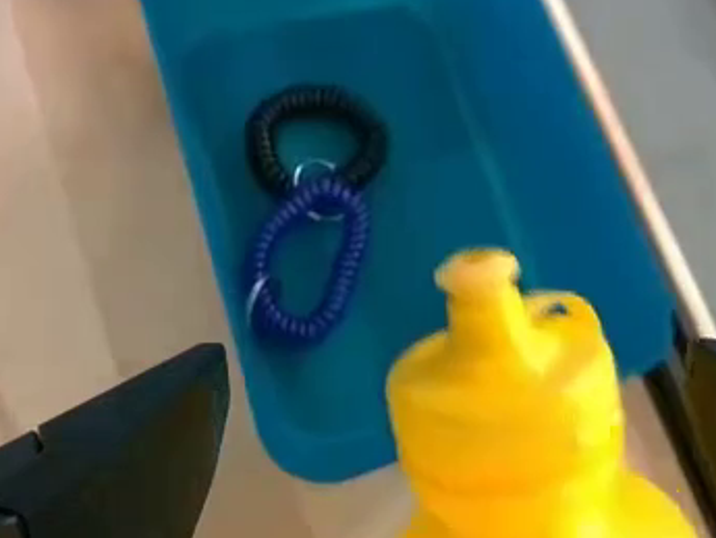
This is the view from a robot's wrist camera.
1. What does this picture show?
It shows a blue tray with two coiled bands inside, and a yellow bottle-like object in front of it between dark gripper parts.
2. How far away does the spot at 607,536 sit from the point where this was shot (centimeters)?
13 centimeters
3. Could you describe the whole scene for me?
A blue tray sits on a pale wood-like surface, holding a black coiled band and a dark blue one, each with a metal ring. A bright yellow, bottle-like object with a narrow spout is in the foreground, overlapping the tray. Dark gripper parts show at the left and right edges.
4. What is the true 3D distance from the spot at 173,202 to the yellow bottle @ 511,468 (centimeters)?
17 centimeters
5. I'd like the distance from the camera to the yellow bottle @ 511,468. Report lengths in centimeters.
12 centimeters
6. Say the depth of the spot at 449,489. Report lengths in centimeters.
13 centimeters
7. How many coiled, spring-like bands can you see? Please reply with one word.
Two
